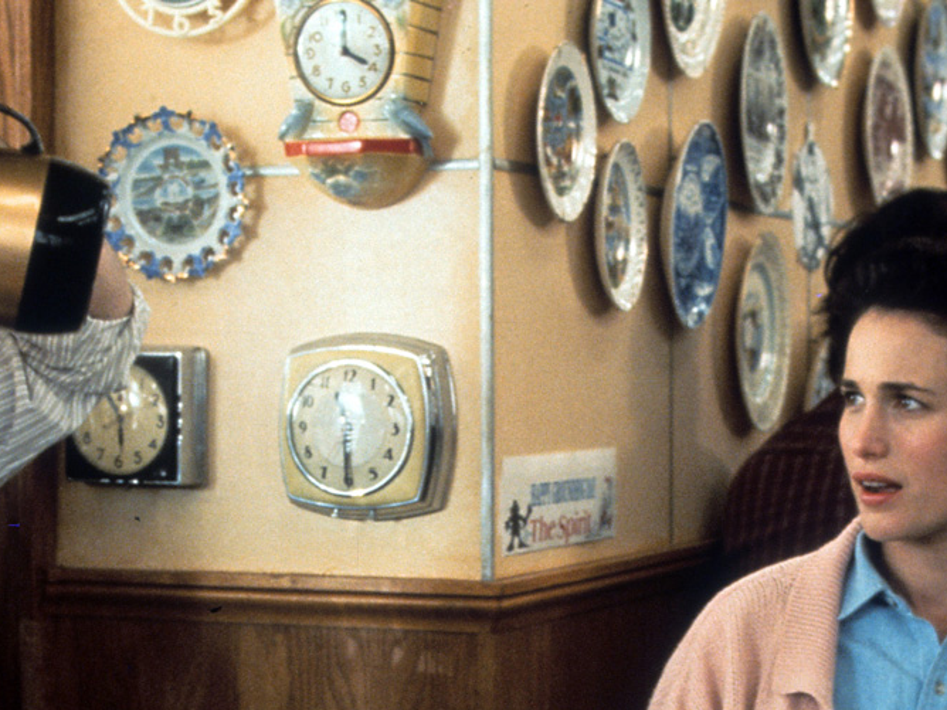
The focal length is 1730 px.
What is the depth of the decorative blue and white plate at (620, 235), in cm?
345.3
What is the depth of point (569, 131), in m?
3.146
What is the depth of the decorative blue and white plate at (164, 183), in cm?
304.5
